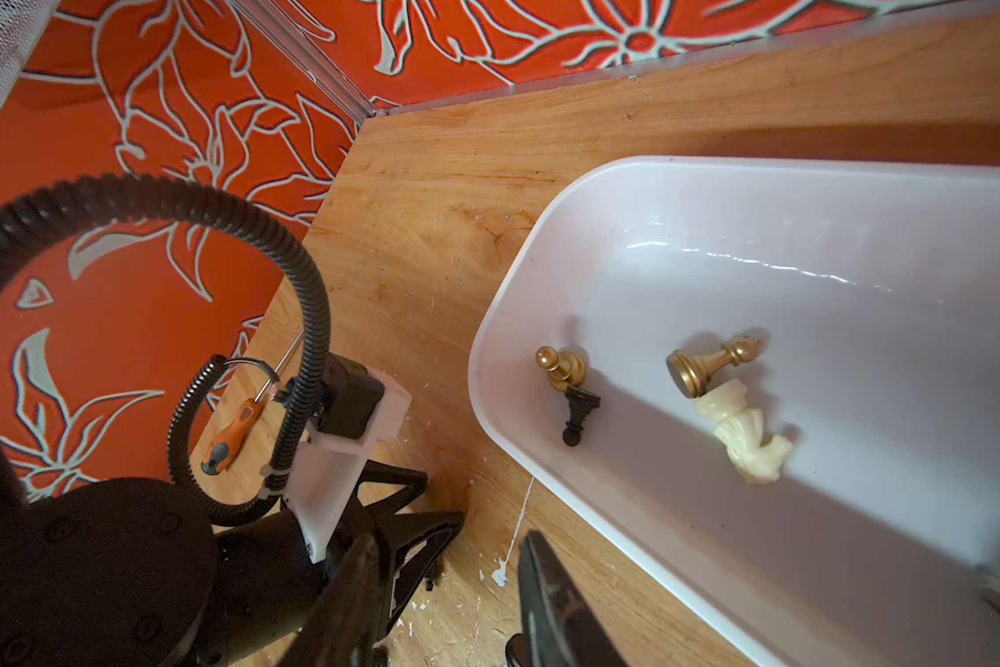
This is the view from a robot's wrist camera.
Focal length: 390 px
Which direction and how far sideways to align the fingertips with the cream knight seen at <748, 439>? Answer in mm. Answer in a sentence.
With respect to the gripper tips, the lateral displacement of the cream knight seen at <748, 439> is 136 mm to the right.
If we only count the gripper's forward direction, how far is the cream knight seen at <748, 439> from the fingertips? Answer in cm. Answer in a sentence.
Measured along the approach axis, the fingertips are short of the cream knight seen at <748, 439> by 7.8 cm.
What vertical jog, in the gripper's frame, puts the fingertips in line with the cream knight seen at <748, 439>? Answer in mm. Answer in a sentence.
The gripper's vertical error to the cream knight seen at <748, 439>, expressed in its own frame, is 33 mm down.
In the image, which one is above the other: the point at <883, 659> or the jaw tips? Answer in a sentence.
The jaw tips appear above the point at <883, 659> in the image.
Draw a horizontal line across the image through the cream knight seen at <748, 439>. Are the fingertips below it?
Yes.
